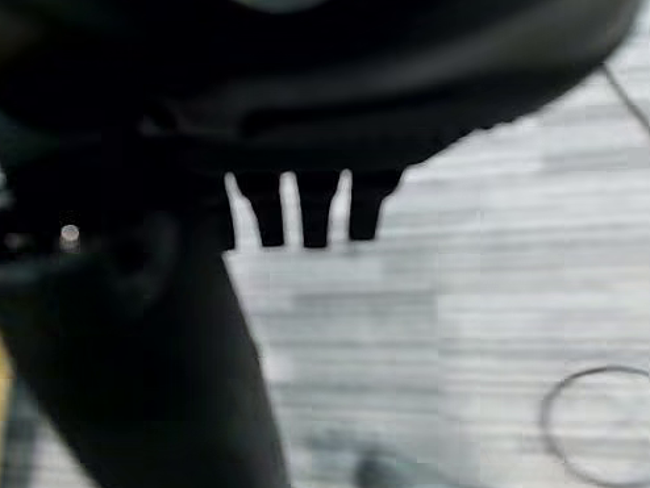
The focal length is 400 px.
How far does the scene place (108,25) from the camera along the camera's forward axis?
4.1cm

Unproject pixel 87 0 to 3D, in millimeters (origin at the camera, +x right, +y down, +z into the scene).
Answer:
(-24, -24, 39)

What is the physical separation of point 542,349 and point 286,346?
353mm

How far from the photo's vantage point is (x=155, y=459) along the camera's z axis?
0.228 feet

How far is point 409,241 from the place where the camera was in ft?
1.984

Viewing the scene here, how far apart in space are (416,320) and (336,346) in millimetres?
123

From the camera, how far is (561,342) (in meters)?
0.534

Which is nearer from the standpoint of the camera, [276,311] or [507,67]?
[507,67]

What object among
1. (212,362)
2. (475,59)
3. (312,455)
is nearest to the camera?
(475,59)

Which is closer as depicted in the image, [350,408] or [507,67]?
[507,67]

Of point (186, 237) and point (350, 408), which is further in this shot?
point (350, 408)

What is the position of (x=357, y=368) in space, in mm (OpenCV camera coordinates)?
(46, 180, 574)

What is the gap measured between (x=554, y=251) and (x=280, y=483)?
568 mm

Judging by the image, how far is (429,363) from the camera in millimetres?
559

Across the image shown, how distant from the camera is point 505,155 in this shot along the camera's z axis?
0.607m

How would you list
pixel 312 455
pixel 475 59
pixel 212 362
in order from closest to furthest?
pixel 475 59 < pixel 212 362 < pixel 312 455

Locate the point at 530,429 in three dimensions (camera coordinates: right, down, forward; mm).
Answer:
(262, 237, 518)

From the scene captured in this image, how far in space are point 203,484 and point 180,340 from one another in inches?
1.34

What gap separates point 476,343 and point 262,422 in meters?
0.529

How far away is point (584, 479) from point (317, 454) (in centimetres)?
33.3

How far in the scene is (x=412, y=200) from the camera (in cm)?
61.9

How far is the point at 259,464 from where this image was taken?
84 millimetres

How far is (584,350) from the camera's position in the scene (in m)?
0.526
